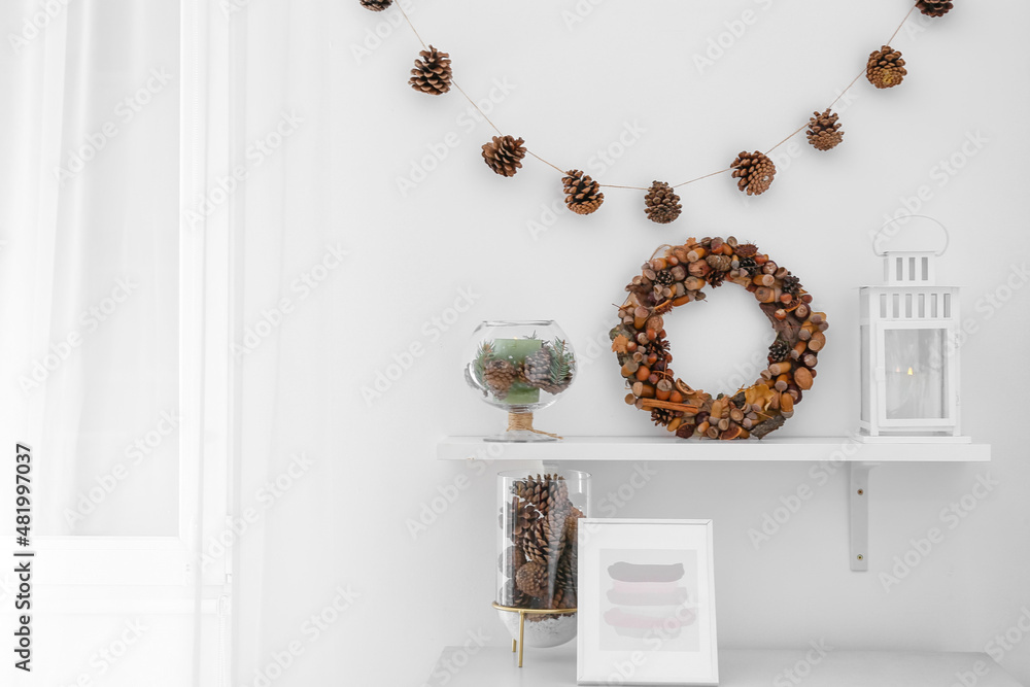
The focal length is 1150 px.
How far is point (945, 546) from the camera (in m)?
1.769
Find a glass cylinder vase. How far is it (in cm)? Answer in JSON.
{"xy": [540, 552], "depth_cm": 161.3}
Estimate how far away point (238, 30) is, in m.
1.793
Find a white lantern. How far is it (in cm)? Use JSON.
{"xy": [911, 350], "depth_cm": 166.7}
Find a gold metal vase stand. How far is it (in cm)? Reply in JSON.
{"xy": [522, 622], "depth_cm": 162.8}
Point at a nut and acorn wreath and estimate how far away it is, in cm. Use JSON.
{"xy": [688, 287], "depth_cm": 174.1}
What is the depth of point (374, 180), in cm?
182.4
